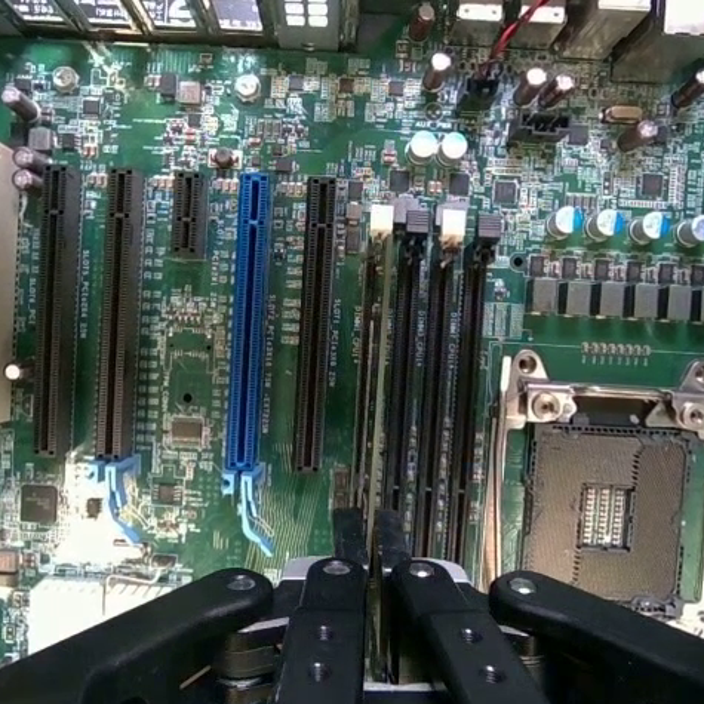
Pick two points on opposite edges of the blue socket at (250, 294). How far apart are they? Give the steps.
True size ≈ 9.0 cm
Opposite edges: (242, 472), (256, 171)
Size in pixels = √((256 − 242)² + (472 − 171)²) = 301 px
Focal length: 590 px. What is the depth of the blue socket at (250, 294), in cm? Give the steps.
Distance from the camera = focal length × true size ÷ size in pixels = 590 × 9.0 ÷ 301 = 17.6 cm
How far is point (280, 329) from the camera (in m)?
0.185
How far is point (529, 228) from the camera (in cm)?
18.2
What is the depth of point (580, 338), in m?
0.183
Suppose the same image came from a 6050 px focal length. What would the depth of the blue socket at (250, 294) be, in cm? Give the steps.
Distance from the camera = focal length × true size ÷ size in pixels = 6050 × 9.0 ÷ 301 = 180.9 cm
